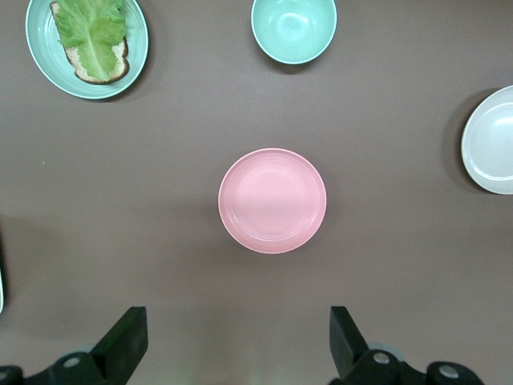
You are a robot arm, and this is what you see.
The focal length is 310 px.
Operator: Give me the side offset to the pink plate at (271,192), measured from the fingertips. Round it. Tell me briefly.
Robot: Around 3 cm to the right.
Operator: The pink plate: how far in front of the fingers, along the direction the hand points? Round it. Tell me briefly.
Robot: About 42 cm.
